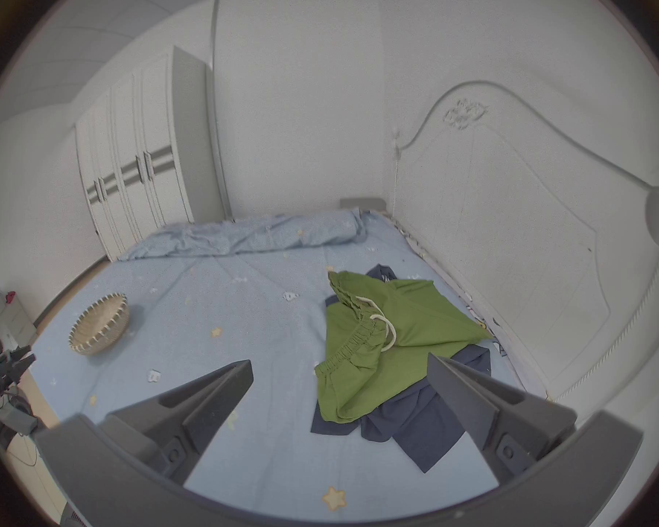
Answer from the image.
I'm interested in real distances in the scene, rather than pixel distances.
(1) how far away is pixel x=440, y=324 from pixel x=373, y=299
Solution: 0.172 metres
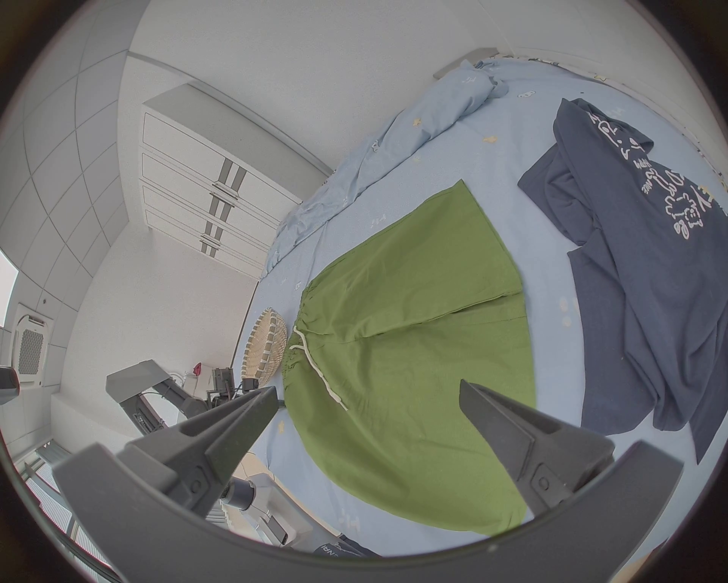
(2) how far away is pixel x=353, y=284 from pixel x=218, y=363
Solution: 3.548 metres
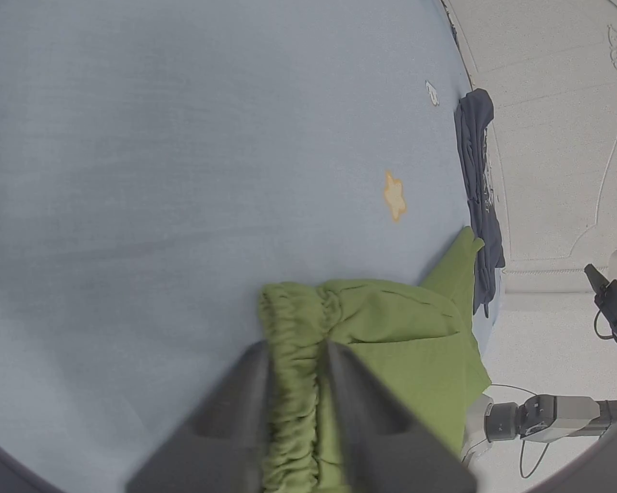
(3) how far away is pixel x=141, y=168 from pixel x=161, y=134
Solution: 0.014 metres
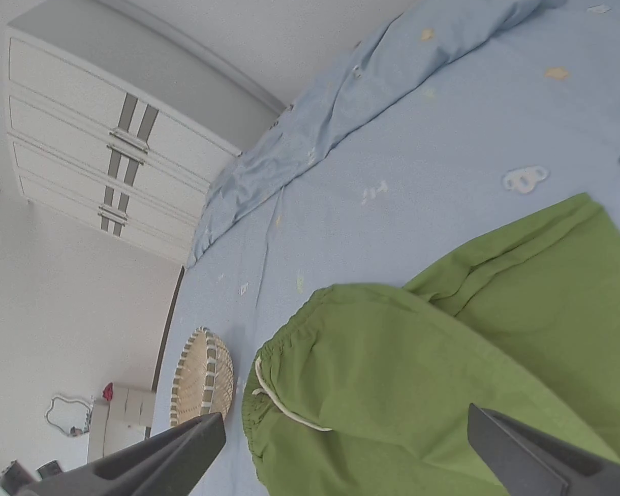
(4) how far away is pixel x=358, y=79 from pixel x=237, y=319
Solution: 0.626 metres
